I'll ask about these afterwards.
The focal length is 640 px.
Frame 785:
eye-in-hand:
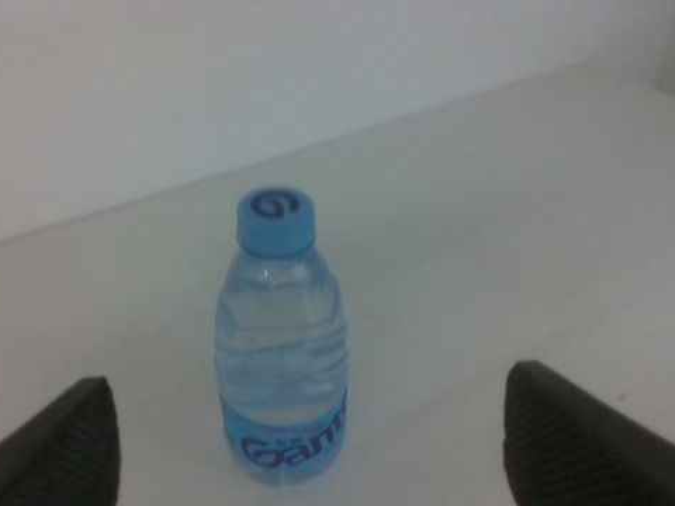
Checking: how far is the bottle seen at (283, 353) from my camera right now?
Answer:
270 mm.
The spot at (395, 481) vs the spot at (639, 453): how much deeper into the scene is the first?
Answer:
261 mm.
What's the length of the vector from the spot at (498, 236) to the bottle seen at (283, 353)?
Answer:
299 mm.
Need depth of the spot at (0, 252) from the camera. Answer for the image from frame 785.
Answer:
500 mm.
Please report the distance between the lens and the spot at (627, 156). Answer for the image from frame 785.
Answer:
617 mm.
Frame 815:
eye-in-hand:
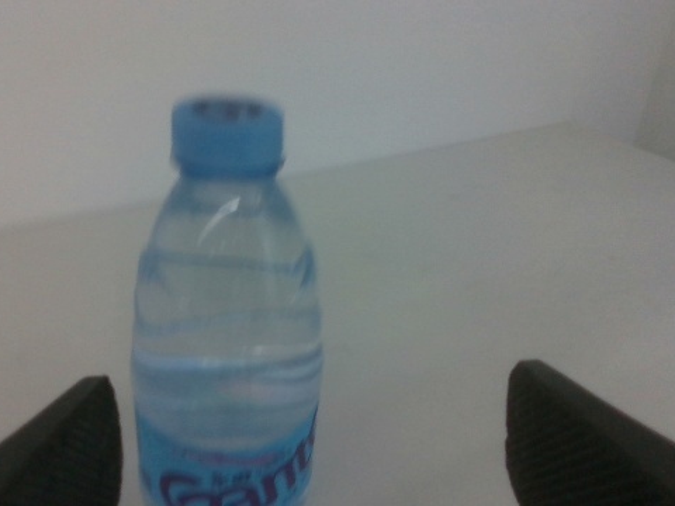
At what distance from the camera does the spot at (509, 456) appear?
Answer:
120 mm.
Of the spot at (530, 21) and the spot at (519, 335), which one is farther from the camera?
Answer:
The spot at (530, 21).
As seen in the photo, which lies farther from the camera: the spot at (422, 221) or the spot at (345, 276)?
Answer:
The spot at (422, 221).
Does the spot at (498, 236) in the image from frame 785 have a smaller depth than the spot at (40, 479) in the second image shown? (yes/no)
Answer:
No.
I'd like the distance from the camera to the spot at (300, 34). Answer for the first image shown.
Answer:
520 mm.
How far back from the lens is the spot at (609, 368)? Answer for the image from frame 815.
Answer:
375 mm.
